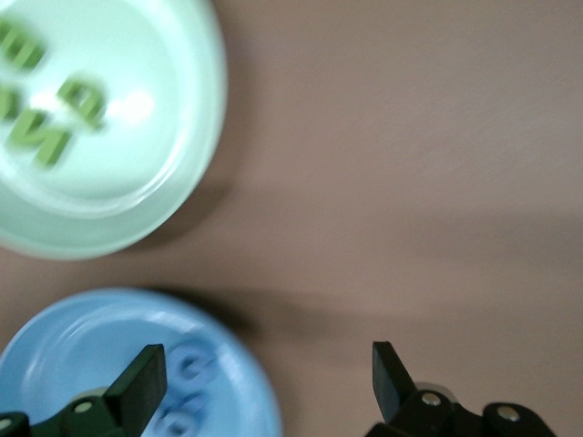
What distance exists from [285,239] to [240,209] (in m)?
0.036

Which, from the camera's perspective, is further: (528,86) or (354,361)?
(354,361)

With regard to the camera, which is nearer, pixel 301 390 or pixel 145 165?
pixel 145 165

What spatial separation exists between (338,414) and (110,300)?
17.7 cm

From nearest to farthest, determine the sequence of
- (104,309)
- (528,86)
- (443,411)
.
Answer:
(443,411)
(528,86)
(104,309)

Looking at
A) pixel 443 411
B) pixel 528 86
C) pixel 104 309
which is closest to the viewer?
pixel 443 411

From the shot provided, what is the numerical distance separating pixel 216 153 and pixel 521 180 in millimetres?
193

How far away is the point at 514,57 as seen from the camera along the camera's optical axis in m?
0.208

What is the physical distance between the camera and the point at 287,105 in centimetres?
22.1

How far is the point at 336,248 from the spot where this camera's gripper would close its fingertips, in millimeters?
89

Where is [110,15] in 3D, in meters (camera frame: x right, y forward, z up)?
(-0.113, 0.216, 0.126)

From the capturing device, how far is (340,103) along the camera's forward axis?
8.61 inches

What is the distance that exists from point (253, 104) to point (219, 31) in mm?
49

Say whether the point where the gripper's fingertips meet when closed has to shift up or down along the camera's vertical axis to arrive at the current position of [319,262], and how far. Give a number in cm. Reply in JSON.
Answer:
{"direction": "up", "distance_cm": 3.1}

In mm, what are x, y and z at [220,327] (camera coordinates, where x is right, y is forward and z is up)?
(-49, 239, -73)

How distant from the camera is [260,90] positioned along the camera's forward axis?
221 mm

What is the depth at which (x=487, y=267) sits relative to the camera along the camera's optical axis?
227 mm

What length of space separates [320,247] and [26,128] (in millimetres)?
203

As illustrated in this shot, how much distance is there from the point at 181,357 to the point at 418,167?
0.674 feet

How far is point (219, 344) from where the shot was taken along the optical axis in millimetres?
243

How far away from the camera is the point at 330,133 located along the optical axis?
0.222 m

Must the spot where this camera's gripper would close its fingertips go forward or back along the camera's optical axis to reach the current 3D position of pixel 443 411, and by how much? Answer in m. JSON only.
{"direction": "back", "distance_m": 0.066}

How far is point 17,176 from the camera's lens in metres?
0.233

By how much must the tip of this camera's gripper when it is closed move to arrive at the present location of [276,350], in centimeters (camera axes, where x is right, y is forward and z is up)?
(-0.1, 8.3, -3.2)

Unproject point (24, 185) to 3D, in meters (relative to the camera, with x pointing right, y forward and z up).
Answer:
(-0.180, 0.233, 0.023)

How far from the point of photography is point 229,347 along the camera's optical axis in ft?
0.785
